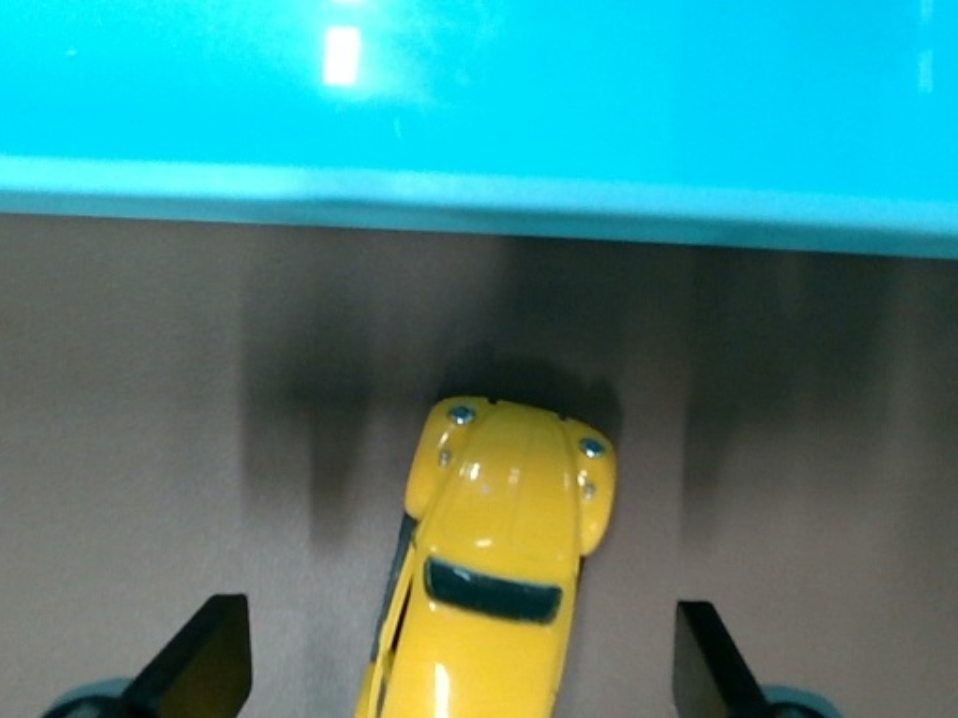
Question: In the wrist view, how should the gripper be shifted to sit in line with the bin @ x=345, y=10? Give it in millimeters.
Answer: You'd go 33 millimetres to the left and 144 millimetres up.

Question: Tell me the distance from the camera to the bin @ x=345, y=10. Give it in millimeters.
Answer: Close to 187 millimetres.

